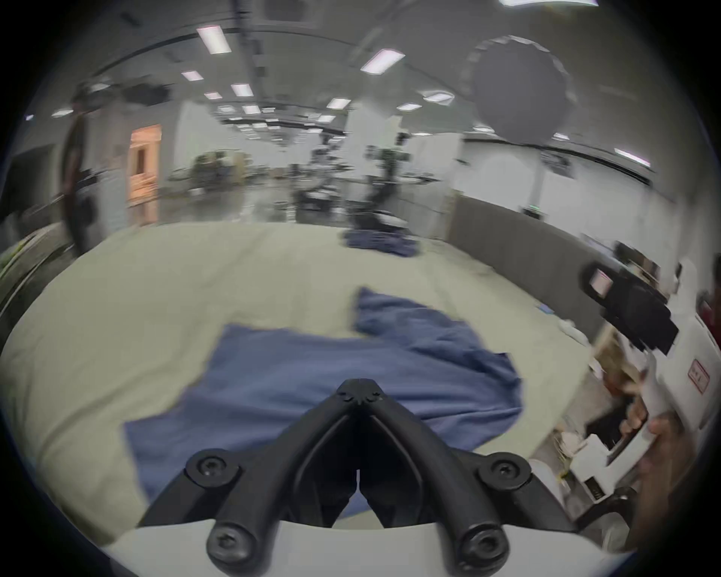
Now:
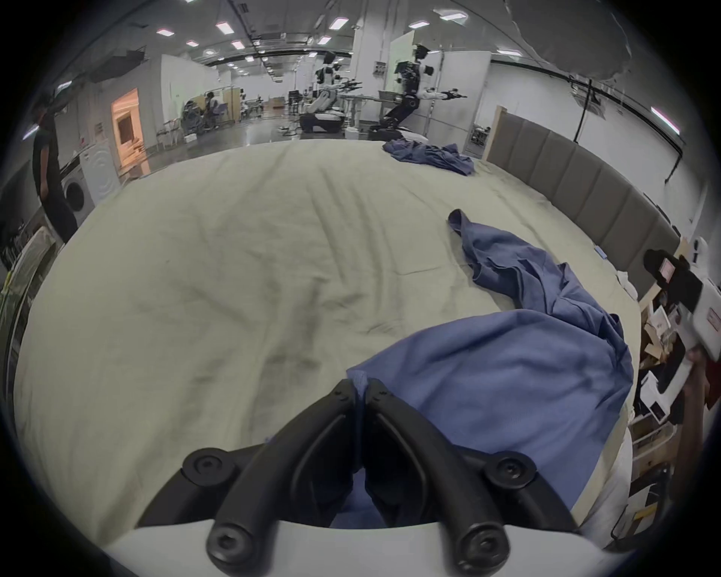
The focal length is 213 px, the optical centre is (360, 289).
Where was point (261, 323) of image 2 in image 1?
[222, 330]
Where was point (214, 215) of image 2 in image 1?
[208, 273]
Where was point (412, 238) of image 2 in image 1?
[321, 301]
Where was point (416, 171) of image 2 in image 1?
[357, 255]
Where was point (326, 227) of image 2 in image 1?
[271, 291]
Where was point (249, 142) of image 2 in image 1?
[248, 208]
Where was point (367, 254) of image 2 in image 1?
[287, 308]
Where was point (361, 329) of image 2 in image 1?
[267, 340]
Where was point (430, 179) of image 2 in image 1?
[366, 262]
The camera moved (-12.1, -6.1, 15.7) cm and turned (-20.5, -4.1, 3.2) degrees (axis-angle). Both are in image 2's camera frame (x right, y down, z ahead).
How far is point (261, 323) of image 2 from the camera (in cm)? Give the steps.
Match in image 1: (222, 330)
Lens distortion: too large to triangulate
Depth by eye ≈ 16.0 cm
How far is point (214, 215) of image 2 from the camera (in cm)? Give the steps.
Match in image 1: (208, 273)
Lens distortion: too large to triangulate
Depth by eye ≈ 26.5 cm
